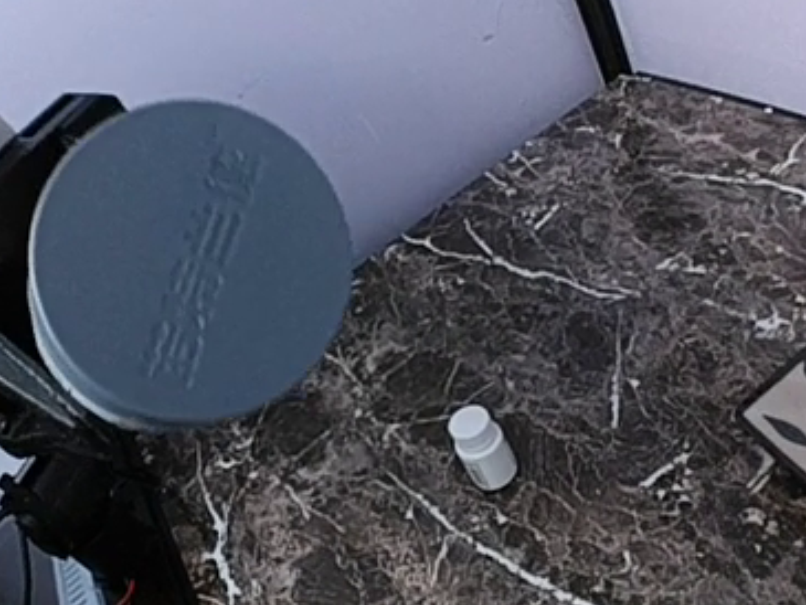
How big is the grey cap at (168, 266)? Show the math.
Actual size ≈ 5.0 cm
Edges: (29, 266), (350, 266)
Size in pixels = 350 - 29 = 321 px
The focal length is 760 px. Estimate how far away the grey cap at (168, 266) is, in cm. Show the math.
Distance = focal length * actual size / size in pixels = 760 * 5.0 / 321 = 11.8 cm
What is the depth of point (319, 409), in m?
0.660
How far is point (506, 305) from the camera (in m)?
0.648
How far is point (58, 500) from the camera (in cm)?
52.0
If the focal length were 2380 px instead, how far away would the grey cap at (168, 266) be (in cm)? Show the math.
Distance = focal length * actual size / size in pixels = 2380 * 5.0 / 321 = 37.1 cm
